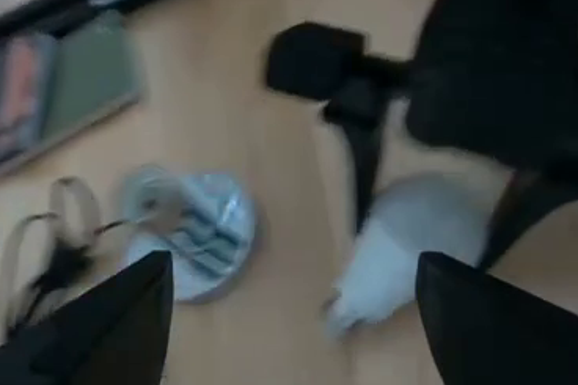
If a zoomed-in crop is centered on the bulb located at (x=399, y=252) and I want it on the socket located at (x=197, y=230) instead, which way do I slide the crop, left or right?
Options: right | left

left

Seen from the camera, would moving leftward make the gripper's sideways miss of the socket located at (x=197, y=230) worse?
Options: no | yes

no

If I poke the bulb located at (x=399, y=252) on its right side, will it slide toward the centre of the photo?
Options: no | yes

yes

